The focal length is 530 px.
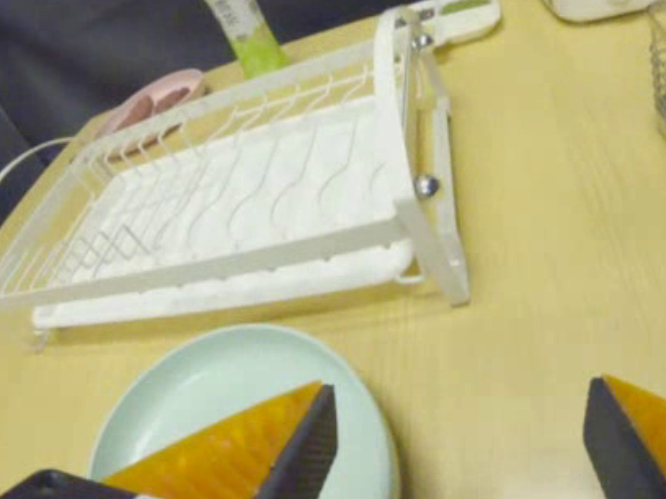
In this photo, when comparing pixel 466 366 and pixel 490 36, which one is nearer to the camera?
pixel 466 366

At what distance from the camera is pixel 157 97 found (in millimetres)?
804

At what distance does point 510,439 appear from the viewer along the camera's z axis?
209 millimetres

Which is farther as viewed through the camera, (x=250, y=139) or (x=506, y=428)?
(x=250, y=139)

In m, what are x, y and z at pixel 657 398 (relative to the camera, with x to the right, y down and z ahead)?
(0.081, 0.048, 0.114)

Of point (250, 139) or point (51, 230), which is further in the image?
point (51, 230)

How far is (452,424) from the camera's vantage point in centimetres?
22.7

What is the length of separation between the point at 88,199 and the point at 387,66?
0.49 m

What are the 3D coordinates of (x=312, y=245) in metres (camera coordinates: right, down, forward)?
(-0.010, -0.002, 0.260)

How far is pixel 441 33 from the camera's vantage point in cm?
54.6

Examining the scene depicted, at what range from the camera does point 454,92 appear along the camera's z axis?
453mm

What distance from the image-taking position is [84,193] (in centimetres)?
64.5

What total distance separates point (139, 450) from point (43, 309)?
0.19 m

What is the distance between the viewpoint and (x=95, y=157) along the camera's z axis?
54.1 cm

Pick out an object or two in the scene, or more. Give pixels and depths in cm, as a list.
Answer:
- worktop (650, 271): 23.6 cm
- plate (222, 377): 30.3 cm
- dish rack (257, 191): 44.1 cm
- small bottle (240, 17): 58.2 cm

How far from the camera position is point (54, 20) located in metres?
0.84

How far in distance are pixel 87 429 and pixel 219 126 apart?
1.383ft

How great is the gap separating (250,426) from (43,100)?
3.664 ft
